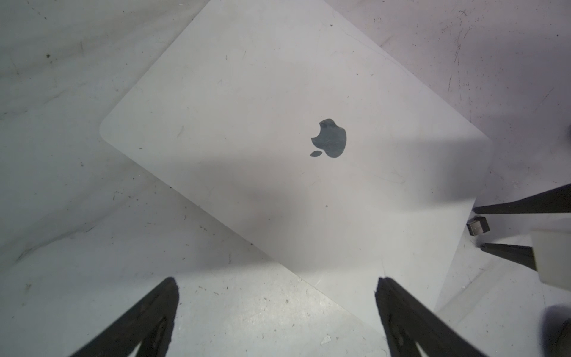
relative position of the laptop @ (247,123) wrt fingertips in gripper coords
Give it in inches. 1 in to the left, 2 in up and 4 in forward, relative to the hand.
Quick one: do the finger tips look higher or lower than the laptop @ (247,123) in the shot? The finger tips are lower in the shot.
